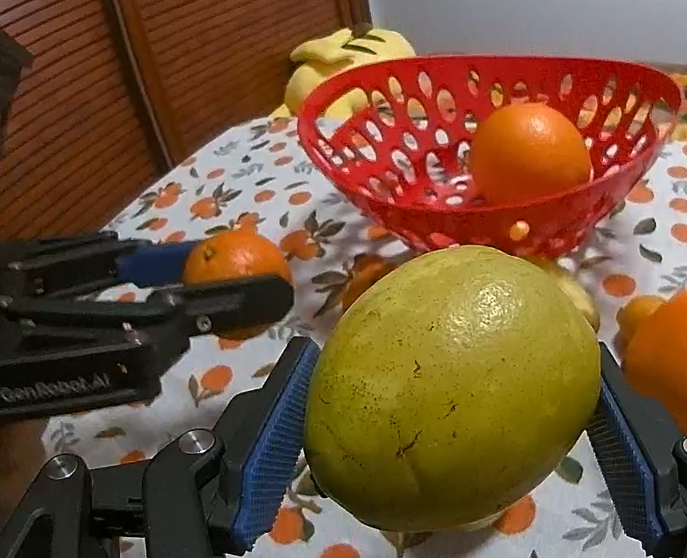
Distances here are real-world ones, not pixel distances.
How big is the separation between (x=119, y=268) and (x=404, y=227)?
141 mm

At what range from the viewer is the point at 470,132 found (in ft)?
1.28

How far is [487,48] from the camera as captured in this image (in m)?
2.09

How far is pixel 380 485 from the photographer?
0.08 meters

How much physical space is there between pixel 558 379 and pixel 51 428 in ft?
1.10

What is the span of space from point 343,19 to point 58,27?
33.58 inches

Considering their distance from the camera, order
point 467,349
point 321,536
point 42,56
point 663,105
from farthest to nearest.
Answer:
point 42,56
point 663,105
point 321,536
point 467,349

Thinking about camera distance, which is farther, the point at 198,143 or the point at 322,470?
the point at 198,143

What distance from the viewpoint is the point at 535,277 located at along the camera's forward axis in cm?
9.0

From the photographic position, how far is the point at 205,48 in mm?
947

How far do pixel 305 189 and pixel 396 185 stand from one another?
109mm

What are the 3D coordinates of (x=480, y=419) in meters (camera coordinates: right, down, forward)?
(0.022, 0.024, 0.078)

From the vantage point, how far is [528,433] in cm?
7.9

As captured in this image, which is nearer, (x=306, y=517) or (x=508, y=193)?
(x=306, y=517)

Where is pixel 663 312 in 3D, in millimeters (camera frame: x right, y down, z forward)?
(131, 17, 174)

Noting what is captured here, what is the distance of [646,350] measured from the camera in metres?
0.17

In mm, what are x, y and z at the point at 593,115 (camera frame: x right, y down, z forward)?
(189, -124, 327)

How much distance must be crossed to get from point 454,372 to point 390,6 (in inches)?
100.06

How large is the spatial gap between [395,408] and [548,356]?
0.03 metres

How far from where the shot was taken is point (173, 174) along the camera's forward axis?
0.55 m

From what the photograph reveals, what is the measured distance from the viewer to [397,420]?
0.08 meters

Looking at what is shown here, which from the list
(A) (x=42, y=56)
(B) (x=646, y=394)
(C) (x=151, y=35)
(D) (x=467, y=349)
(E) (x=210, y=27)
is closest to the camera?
(D) (x=467, y=349)

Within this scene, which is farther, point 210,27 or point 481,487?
point 210,27
